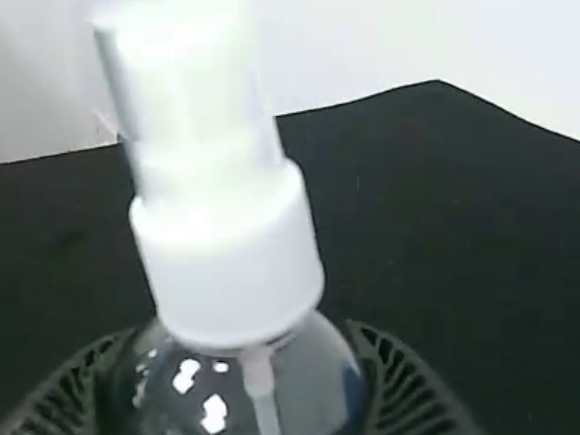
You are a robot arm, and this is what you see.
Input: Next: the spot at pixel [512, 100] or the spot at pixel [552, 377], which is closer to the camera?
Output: The spot at pixel [552, 377] is closer to the camera.
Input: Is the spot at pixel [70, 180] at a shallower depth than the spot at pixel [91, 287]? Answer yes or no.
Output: No
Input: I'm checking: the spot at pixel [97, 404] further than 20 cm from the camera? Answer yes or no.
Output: No
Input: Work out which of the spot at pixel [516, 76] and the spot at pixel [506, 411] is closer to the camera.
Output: Pretty sure it's the spot at pixel [506, 411].
